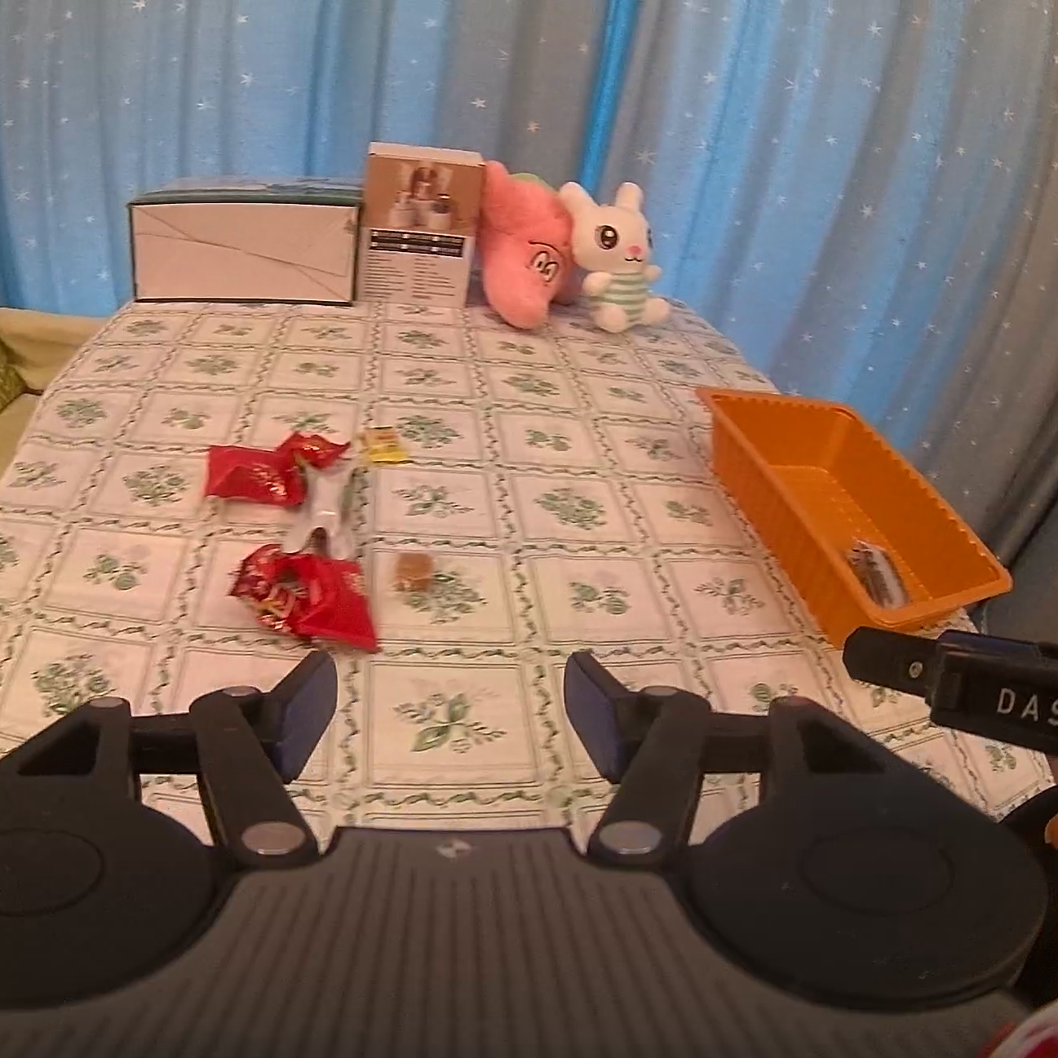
With a horizontal ruler's zero at the left edge of the photo, which has the larger reading, the white rabbit plush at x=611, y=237 or the dark red snack wrapper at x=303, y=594?
the white rabbit plush
Suppose someone rolled the dark red snack wrapper directly at the white rabbit plush. Would it head toward the right or left of the photo?
right
